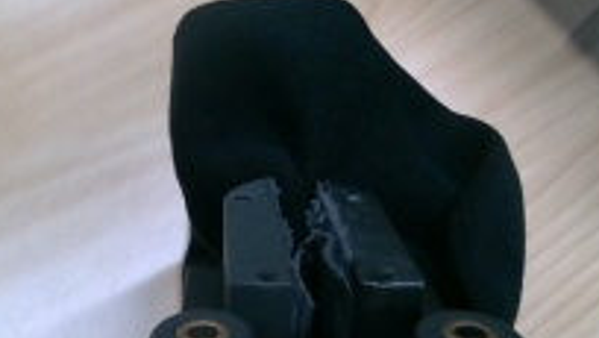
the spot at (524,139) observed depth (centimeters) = 26.6
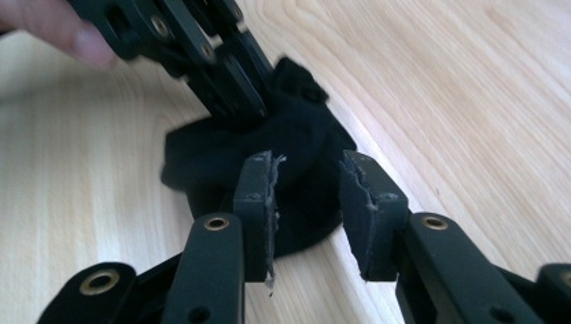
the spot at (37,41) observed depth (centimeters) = 23.1
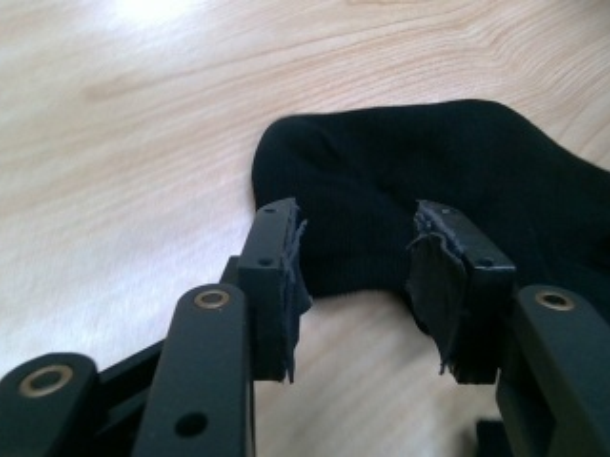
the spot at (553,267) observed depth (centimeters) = 15.1
